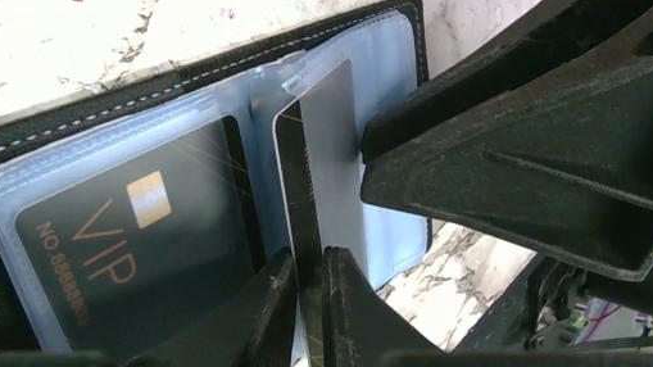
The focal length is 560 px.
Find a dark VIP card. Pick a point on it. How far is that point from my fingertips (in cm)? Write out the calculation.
Where the fingertips would meet: at (310, 258), depth: about 14.9 cm
Dark VIP card: at (141, 240), depth: about 12.2 cm
Forward = object depth - fingertip depth = 12.2 - 14.9 = -2.7 cm
Right of the fingertips: about -3.6 cm
Down from the fingertips: about -0.7 cm
Total distance = sqrt(forward^2 + right^2 + down^2) = sqrt((-2.7)^2 + (-3.6)^2 + (-0.7)^2) = 4.6 cm
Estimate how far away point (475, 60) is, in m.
0.164
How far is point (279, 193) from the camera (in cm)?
14.3
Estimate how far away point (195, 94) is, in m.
0.127
